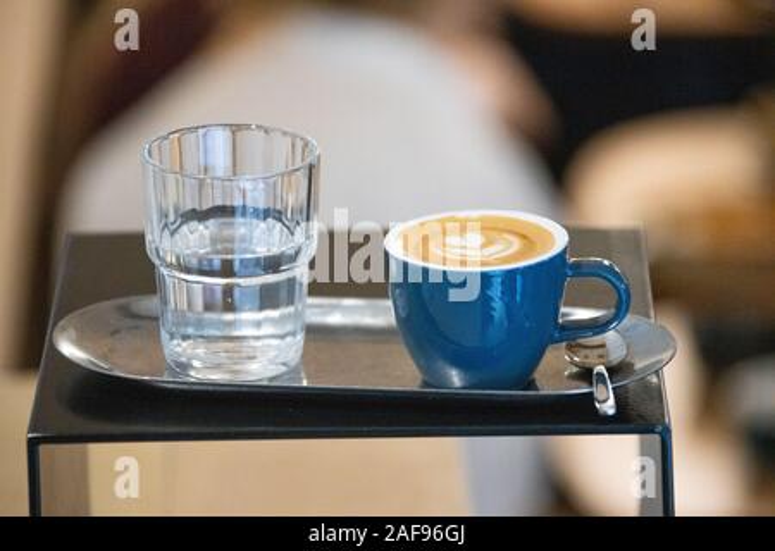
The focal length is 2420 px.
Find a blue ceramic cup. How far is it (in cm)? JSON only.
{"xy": [491, 309], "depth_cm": 104.4}
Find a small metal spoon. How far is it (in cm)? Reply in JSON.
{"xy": [598, 365], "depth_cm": 107.7}
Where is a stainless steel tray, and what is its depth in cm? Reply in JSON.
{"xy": [333, 353], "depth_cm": 110.8}
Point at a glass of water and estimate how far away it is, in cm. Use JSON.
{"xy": [231, 247], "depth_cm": 108.7}
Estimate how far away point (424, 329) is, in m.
1.057
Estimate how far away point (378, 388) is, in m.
1.059
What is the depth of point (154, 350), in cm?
110.7
